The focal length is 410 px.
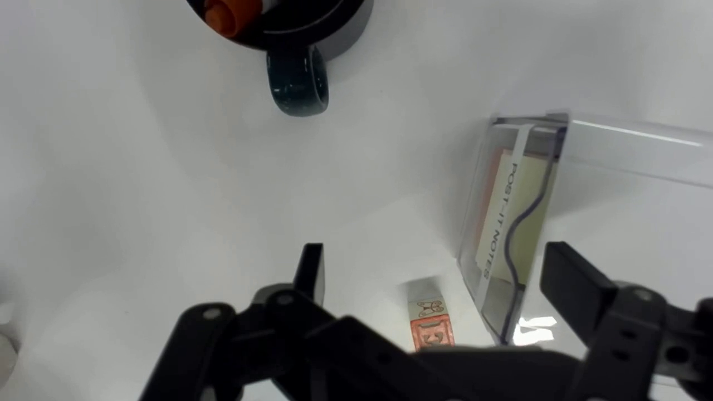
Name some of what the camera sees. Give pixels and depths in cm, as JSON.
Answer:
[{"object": "small wooden letter block", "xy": [431, 328], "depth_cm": 30.5}]

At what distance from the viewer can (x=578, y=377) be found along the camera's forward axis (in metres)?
0.076

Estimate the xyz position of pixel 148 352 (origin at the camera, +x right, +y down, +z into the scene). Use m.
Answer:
(-0.185, 0.131, 0.359)

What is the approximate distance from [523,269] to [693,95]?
0.719ft

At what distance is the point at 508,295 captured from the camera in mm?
195

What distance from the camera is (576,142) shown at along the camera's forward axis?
0.166 m

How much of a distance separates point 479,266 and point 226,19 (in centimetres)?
18.7

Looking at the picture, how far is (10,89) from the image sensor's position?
0.311 m

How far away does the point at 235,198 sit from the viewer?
0.323 meters

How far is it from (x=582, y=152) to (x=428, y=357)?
0.390 feet

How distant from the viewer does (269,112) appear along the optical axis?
305 millimetres

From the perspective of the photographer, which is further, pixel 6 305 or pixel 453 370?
pixel 6 305

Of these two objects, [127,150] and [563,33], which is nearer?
[563,33]

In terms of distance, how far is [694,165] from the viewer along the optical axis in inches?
6.66

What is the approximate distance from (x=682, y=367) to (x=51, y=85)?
40.0 cm

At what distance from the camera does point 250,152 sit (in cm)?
31.3

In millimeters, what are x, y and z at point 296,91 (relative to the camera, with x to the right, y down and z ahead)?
(-35, -62, 225)

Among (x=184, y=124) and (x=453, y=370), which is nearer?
(x=453, y=370)
